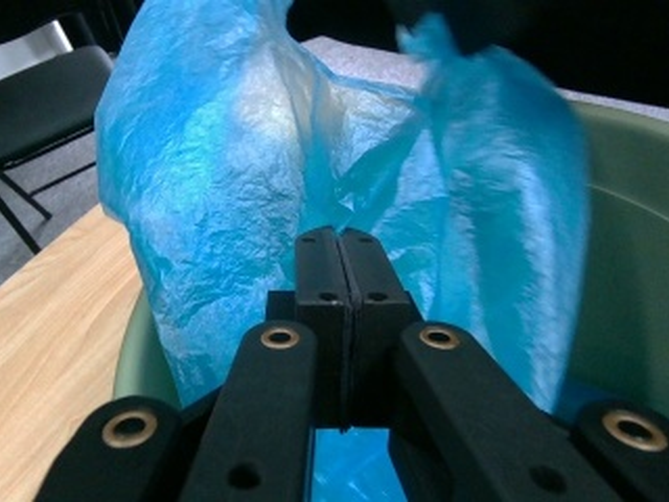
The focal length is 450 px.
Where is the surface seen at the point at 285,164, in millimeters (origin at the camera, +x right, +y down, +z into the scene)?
(-16, -28, 145)

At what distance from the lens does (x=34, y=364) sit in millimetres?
357

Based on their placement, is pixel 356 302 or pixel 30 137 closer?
pixel 356 302

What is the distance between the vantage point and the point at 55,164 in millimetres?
1532

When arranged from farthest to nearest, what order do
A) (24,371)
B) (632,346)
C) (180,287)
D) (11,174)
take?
(11,174), (24,371), (632,346), (180,287)

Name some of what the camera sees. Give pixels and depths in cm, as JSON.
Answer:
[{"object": "bin", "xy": [653, 260], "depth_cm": 20.1}]

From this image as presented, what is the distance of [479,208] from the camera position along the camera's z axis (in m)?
0.162

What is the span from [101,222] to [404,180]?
0.403 m

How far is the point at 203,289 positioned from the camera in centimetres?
13.0

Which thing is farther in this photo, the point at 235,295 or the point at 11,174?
the point at 11,174

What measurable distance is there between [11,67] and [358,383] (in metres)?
1.946

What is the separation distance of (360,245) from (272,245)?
3.8 cm

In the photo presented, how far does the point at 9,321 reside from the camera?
0.389 m

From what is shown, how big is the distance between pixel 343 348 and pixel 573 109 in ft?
0.532

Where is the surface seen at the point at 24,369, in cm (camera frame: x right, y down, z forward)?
(-26.2, 10.0, 35.6)

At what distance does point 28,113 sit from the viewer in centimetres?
97.1

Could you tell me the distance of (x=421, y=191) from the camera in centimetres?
16.6

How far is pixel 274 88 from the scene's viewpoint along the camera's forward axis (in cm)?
15.5
